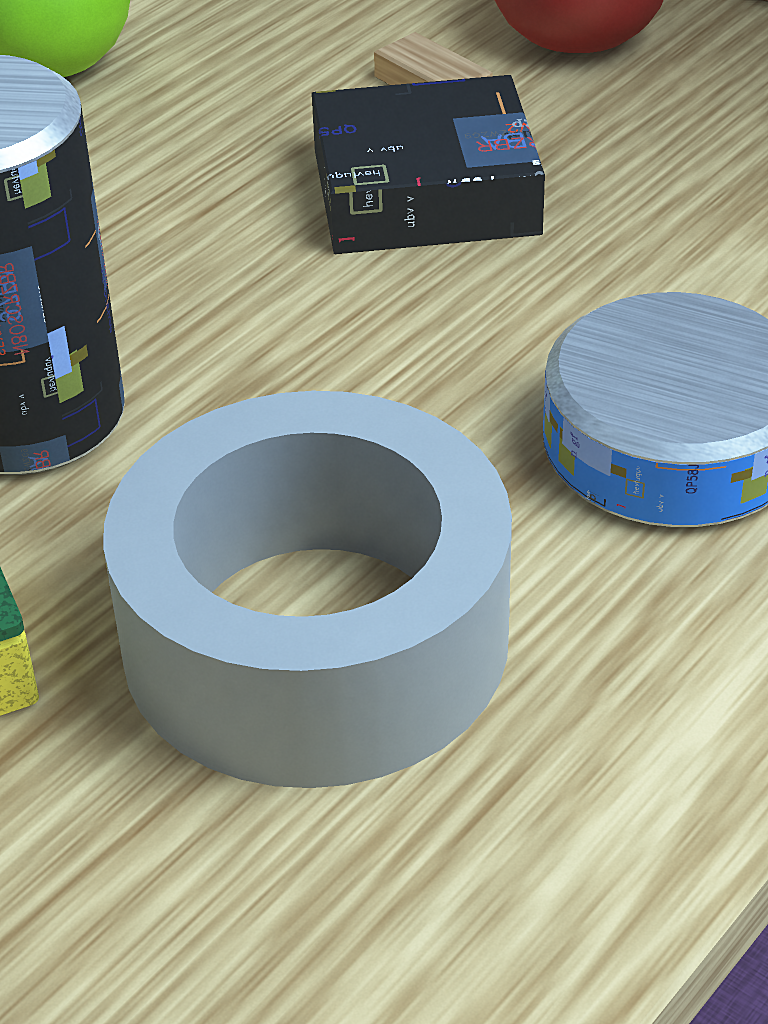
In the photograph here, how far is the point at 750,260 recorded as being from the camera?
2.362 feet

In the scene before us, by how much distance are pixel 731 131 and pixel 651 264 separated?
0.099m

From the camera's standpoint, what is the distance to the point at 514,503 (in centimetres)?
62.6

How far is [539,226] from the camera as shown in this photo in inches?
28.80

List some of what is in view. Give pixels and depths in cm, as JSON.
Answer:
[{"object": "can", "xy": [662, 409], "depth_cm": 60.4}]

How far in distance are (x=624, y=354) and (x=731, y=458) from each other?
0.179 feet

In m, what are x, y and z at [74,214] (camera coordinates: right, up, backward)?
(-0.093, 0.090, -0.590)

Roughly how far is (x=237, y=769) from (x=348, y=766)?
0.103 ft

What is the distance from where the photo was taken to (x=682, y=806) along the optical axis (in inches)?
21.06

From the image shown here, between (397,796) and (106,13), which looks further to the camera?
(106,13)

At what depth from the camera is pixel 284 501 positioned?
23.52 inches

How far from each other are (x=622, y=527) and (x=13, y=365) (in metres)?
0.197

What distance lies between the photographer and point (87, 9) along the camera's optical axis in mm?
788

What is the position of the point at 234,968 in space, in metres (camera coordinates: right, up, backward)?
(-0.038, -0.117, -0.500)

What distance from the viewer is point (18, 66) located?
1.955 feet

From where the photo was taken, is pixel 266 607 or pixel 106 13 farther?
pixel 106 13

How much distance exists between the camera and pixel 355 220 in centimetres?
71.9

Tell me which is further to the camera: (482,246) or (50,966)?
(482,246)
